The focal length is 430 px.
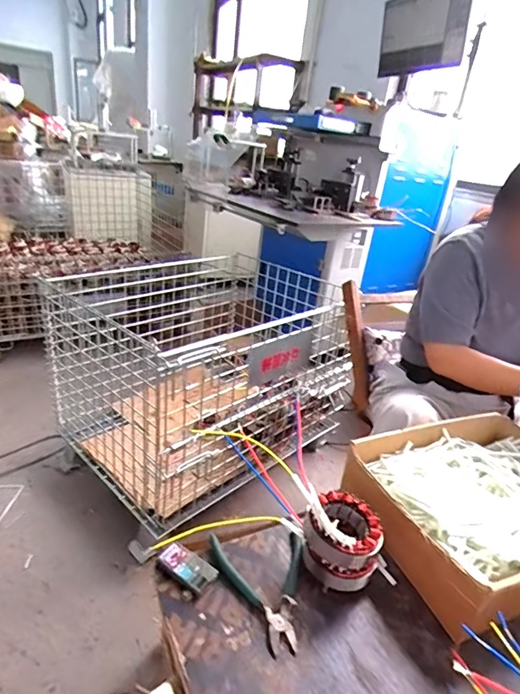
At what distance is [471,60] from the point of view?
75.73 inches

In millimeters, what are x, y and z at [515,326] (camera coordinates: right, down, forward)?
(560, -44, 949)

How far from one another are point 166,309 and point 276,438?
2.122 feet

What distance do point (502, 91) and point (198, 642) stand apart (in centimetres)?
240.6

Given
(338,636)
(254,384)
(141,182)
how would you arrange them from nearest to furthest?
1. (338,636)
2. (254,384)
3. (141,182)

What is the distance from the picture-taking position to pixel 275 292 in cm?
161.2

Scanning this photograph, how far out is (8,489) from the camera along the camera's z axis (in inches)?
51.41

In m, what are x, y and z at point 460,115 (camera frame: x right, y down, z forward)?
(0.903, -1.047, 1.955)

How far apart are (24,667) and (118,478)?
0.427 meters

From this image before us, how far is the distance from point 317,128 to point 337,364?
3.093 feet

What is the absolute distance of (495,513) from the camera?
0.542 meters

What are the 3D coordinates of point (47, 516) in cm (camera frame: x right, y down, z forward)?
(-60.5, 48.3, 123.5)

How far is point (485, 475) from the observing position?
2.098 ft

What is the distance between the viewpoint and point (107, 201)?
253.4 cm

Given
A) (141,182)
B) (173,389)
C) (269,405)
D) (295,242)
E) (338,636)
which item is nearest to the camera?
(338,636)

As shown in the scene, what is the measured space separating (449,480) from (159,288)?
3.922ft

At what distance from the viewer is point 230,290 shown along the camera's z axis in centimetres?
176.2

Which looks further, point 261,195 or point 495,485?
point 261,195

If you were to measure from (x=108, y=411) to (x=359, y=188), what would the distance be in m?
1.280

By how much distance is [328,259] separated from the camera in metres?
1.951

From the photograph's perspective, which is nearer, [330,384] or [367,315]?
[367,315]

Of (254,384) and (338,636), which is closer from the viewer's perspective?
(338,636)

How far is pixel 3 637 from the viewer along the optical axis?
95.6 cm
